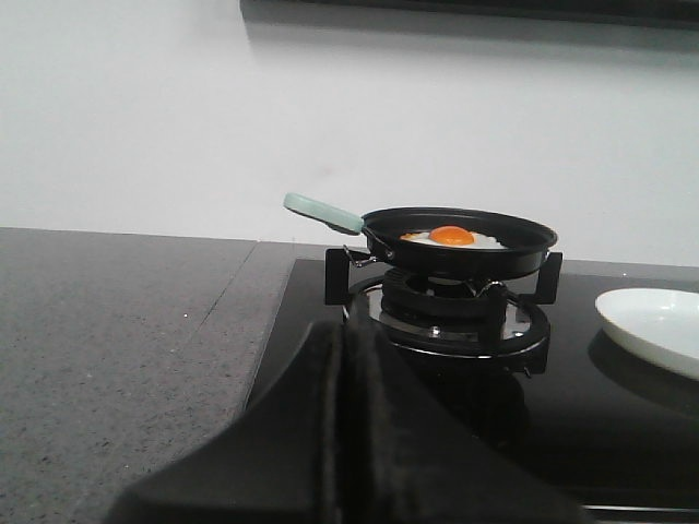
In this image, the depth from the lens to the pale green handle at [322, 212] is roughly 38.1 cm.
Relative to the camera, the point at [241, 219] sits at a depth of 73.3 cm.
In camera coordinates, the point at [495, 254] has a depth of 38.1 cm.
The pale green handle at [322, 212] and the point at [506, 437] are 18.6 cm apart.
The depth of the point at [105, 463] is 27.3 cm.
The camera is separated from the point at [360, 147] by 71.0 cm.
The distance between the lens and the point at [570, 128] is 70.6 cm.
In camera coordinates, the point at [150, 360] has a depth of 38.2 cm.
